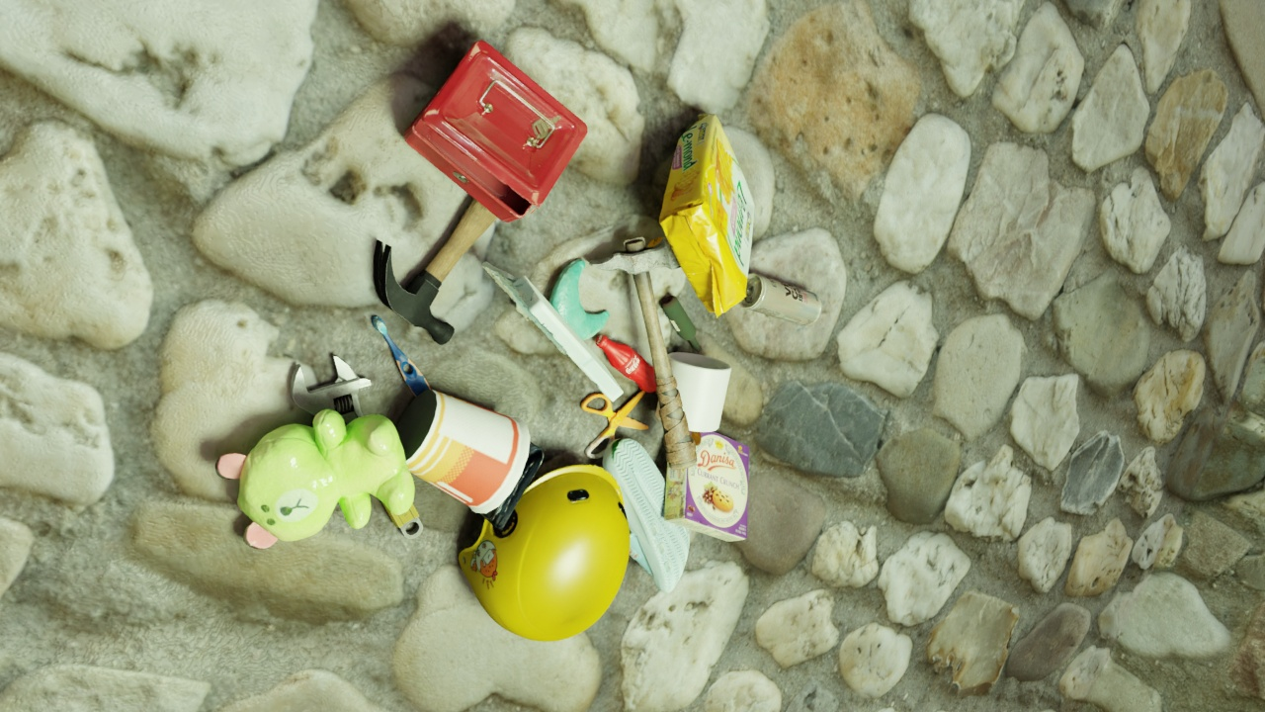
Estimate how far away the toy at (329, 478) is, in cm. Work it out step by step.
Edges: (219, 473), (400, 438)
True span ~ 20.2 cm
Span in pixels = sqrt((400 - 219)**2 + (473 - 438)**2) = 184 px
Focal length ~ 910 px
Depth = focal length * true span / span in pixels = 910 * 20.2 / 184 = 99.9 cm
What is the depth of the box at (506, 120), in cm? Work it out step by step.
Edges: (439, 88), (555, 183)
True span ~ 16.3 cm
Span in pixels = sqrt((555 - 439)**2 + (183 - 88)**2) = 150 px
Depth = focal length * true span / span in pixels = 910 * 16.3 / 150 = 98.9 cm
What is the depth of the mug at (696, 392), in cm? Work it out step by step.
Edges: (699, 353), (700, 433)
True span ~ 11.3 cm
Span in pixels = sqrt((700 - 699)**2 + (433 - 353)**2) = 80 px
Depth = focal length * true span / span in pixels = 910 * 11.3 / 80 = 128.5 cm
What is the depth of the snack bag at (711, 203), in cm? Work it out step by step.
Edges: (678, 139), (741, 301)
True span ~ 22.1 cm
Span in pixels = sqrt((741 - 678)**2 + (301 - 139)**2) = 174 px
Depth = focal length * true span / span in pixels = 910 * 22.1 / 174 = 115.6 cm
